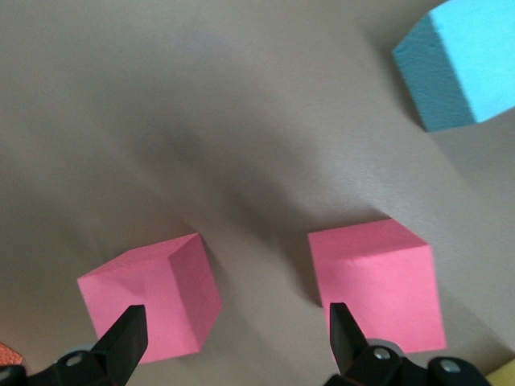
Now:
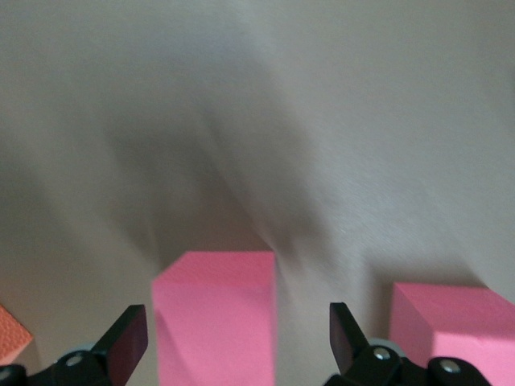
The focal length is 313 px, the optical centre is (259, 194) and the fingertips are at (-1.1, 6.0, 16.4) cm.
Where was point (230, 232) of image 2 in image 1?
[160, 226]
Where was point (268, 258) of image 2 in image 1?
[188, 238]
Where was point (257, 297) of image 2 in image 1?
[162, 268]
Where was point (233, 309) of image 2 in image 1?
[146, 283]
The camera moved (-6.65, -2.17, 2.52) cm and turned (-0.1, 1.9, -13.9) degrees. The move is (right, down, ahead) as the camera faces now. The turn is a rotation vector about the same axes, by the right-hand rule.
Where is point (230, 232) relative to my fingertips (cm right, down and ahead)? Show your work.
Match in image 1: (160, 226)
Lens distortion: small
With the camera's turn undone = (160, 226) rotated by (0.1, -1.9, 13.9) degrees = (144, 200)
Parallax in x = 144 − 230 = -86 px
Pixels from centre = 144 − 259 = -115 px
Depth = (focal length × move right − pixels from centre × move ahead) / parallax = (313 × (-6.65) − (-115) × 2.52) / (-86) = (-2081.45 − (-289.8)) / (-86) = -1791.65 / (-86) = 20.8 cm
Right of the camera = (x − centre x) × depth / focal length = (230 − 259) × 20.8 / 313 = -1.9 cm
Down from the camera = (y − centre y) × depth / focal length = (232 − 194) × 20.8 / 313 = 2.5 cm
From the fingertips = (right, down, depth) − fingertips = (-1.9, 2.5, 20.8) − (-1.1, 6.0, 16.4) = (-0.8, -3.5, 4.4) cm
Would the fingertips close on that exact spot? no
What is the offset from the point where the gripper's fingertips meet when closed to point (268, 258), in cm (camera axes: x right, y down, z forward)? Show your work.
Match in image 1: (188, 238)
Lens distortion: small
With the camera's turn undone = (188, 238) rotated by (0.1, -1.9, 13.9) degrees = (169, 218)
Parallax in x = 169 − 268 = -99 px
Pixels from centre = 169 − 259 = -90 px
Depth = (focal length × move right − pixels from centre × move ahead) / parallax = (313 × (-6.65) − (-90) × 2.52) / (-99) = (-2081.45 − (-226.8)) / (-99) = -1854.65 / (-99) = 18.7 cm
Right of the camera = (x − centre x) × depth / focal length = (268 − 259) × 18.7 / 313 = 0.5 cm
Down from the camera = (y − centre y) × depth / focal length = (258 − 194) × 18.7 / 313 = 3.8 cm
From the fingertips = (right, down, depth) − fingertips = (0.5, 3.8, 18.7) − (-1.1, 6.0, 16.4) = (1.6, -2.2, 2.3) cm
Would the fingertips close on that exact spot? no
